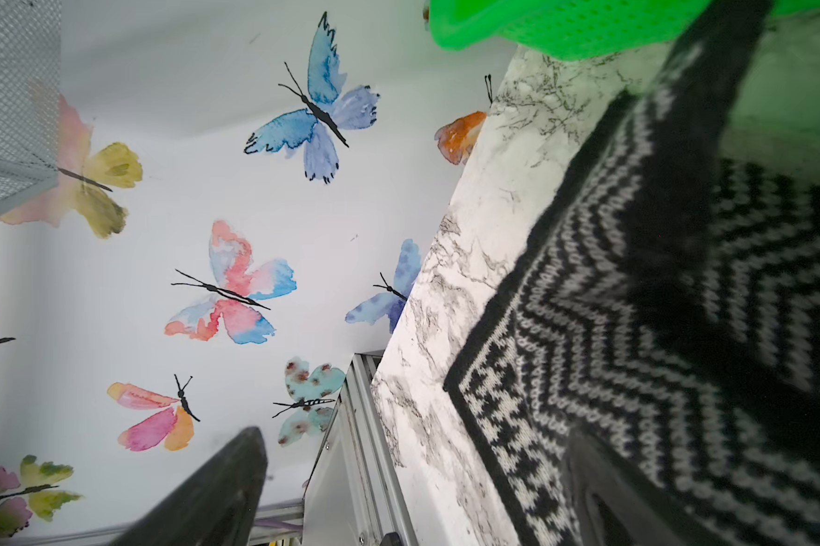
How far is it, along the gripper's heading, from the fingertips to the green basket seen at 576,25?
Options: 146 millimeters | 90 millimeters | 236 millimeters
146 millimeters
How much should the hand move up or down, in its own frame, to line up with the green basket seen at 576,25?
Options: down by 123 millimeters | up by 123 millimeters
up by 123 millimeters
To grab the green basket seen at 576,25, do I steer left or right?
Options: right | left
right
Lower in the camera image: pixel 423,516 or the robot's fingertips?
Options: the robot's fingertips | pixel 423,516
pixel 423,516
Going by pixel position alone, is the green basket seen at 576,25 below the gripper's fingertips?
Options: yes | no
no
